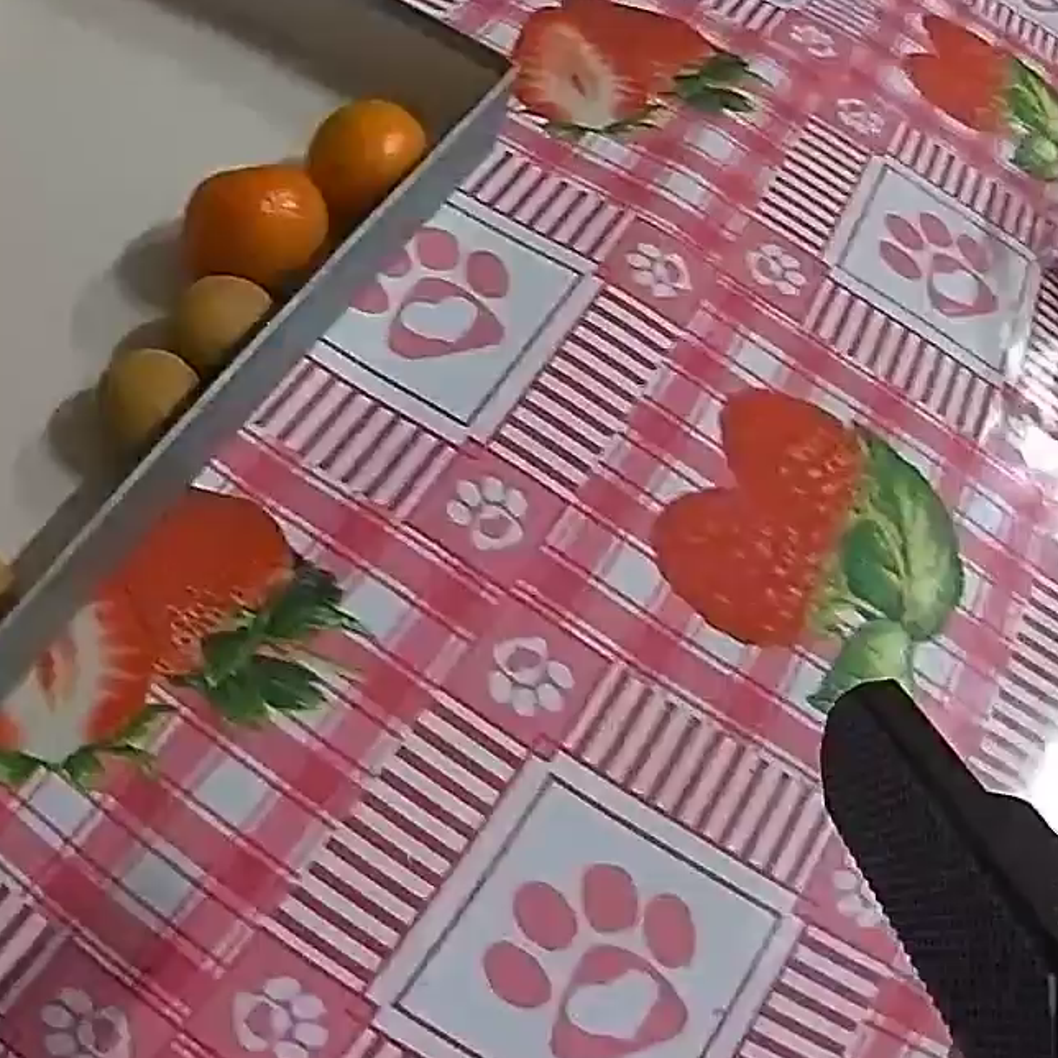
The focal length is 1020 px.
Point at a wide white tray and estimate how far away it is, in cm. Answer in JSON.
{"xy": [63, 45], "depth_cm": 30.7}
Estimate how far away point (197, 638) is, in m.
0.218
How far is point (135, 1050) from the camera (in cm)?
16.8
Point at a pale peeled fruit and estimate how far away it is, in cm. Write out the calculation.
Location: (145, 386)
Opposite edges: (108, 428), (172, 353)
Apparent span = sqrt((172 - 108)**2 + (428 - 353)**2) = 99 px
Physical span ~ 2.2 cm
Depth = focal length * physical span / apparent span = 1020 * 2.2 / 99 = 22.7 cm
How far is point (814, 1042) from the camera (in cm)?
17.7
